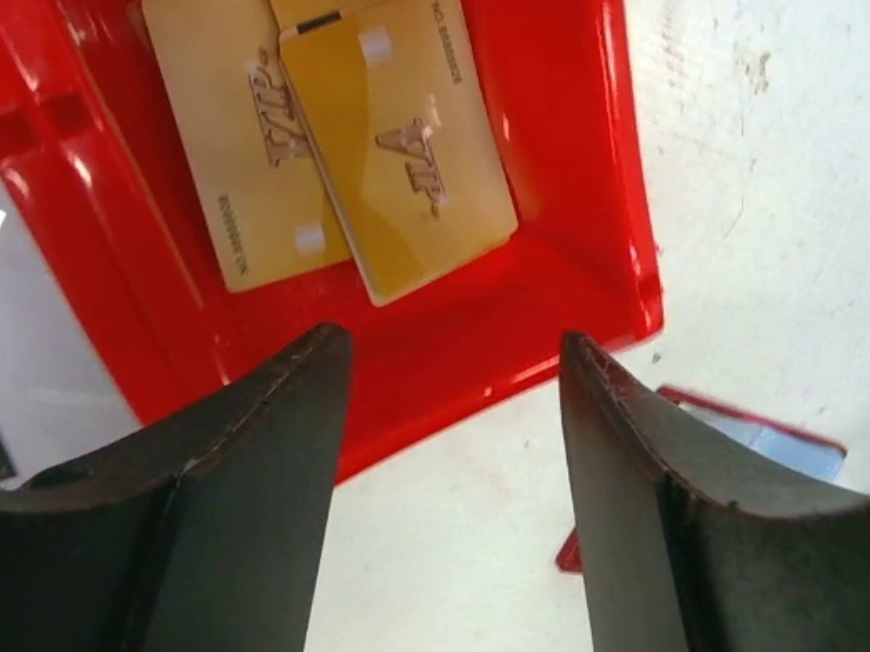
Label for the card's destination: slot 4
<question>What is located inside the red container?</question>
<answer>Gold cards are lying inside the red container.</answer>
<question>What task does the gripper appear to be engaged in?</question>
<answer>The gripper appears to be either picking cards from an open container or placing them into it.</answer>
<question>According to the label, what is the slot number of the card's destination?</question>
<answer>Slot 4</answer>
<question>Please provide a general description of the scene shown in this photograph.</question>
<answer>Two dark gripper fingers reach in from the bottom edge over a pale, slightly marked surface. A glossy red open container holds gold cards printed with the letters VIP. A partly hidden object with a red edge lies at the lower right, and a grey area is visible at the left.</answer>
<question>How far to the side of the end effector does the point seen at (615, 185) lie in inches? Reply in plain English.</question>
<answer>The arm's lateral step to align the jaws with the point seen at (615, 185) is 1.6 inches to the right.</answer>
